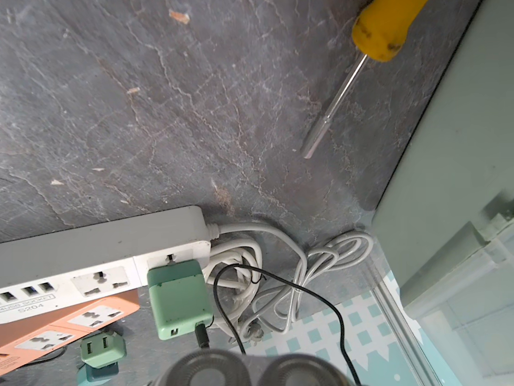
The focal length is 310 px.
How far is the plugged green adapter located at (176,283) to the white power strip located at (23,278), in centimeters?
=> Approximately 9.5 centimeters.
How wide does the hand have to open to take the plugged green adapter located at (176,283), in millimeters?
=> About 41 millimeters across.
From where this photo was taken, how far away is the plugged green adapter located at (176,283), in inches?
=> Estimated at 9.1 inches.
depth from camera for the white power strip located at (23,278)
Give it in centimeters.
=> Estimated at 19.3 centimeters.
